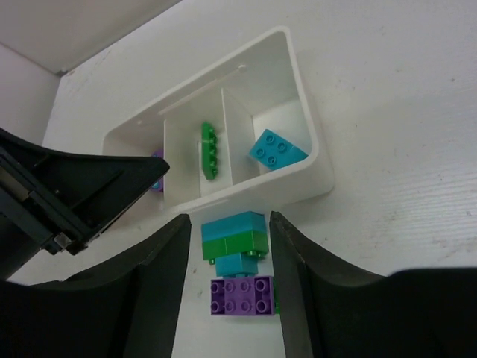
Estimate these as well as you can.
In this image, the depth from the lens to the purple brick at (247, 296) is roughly twenty-five centimetres.
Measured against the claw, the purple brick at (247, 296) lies right.
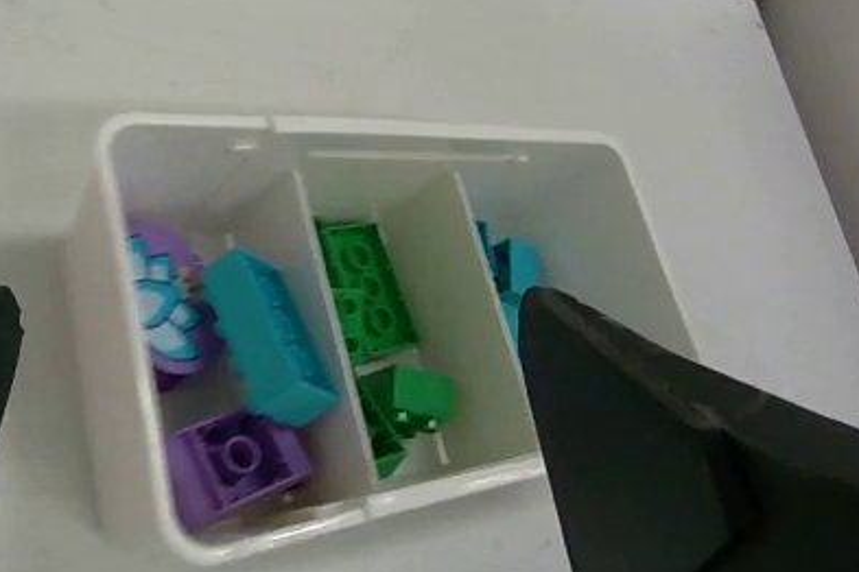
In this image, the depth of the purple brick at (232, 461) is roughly thirty-one centimetres.
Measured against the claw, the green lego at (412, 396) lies right.
